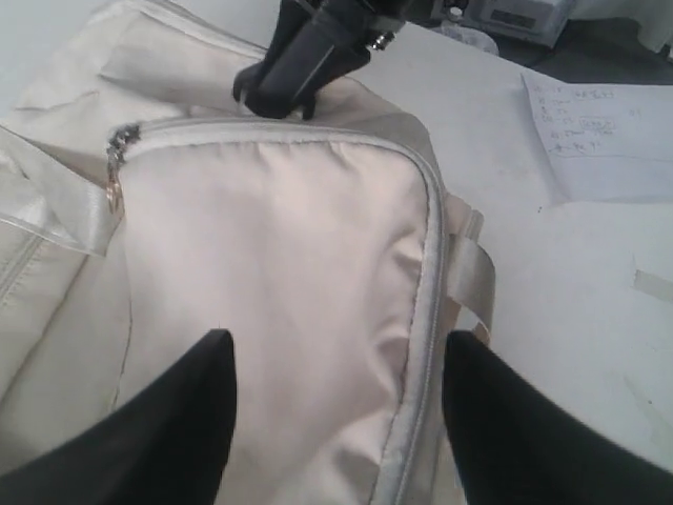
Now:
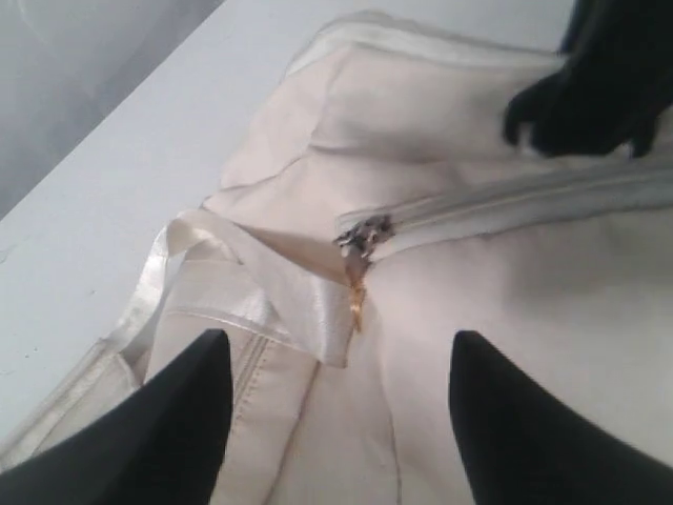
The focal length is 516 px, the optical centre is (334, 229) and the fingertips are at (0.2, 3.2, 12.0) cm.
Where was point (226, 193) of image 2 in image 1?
[19, 112]
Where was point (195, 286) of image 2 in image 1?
out of view
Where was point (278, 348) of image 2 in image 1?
[51, 246]
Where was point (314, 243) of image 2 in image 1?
[95, 159]
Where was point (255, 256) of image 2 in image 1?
[39, 165]
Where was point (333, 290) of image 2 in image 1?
[100, 194]
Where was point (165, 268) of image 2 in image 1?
out of view
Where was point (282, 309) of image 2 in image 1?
[59, 210]
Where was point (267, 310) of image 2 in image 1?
[46, 216]
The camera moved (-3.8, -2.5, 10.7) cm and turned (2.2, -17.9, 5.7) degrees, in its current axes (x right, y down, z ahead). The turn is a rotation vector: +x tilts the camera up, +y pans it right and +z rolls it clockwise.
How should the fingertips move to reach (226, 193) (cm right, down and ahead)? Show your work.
Same point in image 1: (19, 112)
Lens distortion: small, but the point shifts too little to triangulate reliably
Depth by eye ≈ 28.9 cm
Right of the camera = (x - centre x) · depth / focal length = (226 - 334) · 28.9 / 516 = -6.0 cm
Down from the camera = (y - centre y) · depth / focal length = (193 - 229) · 28.9 / 516 = -2.0 cm
From the fingertips = (right, down, depth) - fingertips = (-6.0, -2.0, 28.9) - (0.2, 3.2, 12.0) = (-6.2, -5.2, 16.9) cm
Is that point where the fingertips would close? no
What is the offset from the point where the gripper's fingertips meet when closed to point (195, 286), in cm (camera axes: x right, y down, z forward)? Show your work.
Same point in image 1: out of view, so can't triangulate
Depth by eye ≈ 29.9 cm
Right of the camera = (x - centre x) · depth / focal length = (195 - 334) · 29.9 / 516 = -8.1 cm
Down from the camera = (y - centre y) · depth / focal length = (286 - 229) · 29.9 / 516 = 3.3 cm
From the fingertips = (right, down, depth) - fingertips = (-8.1, 3.3, 29.9) - (0.2, 3.2, 12.0) = (-8.3, 0.1, 17.9) cm
Is that point where the fingertips would close? no
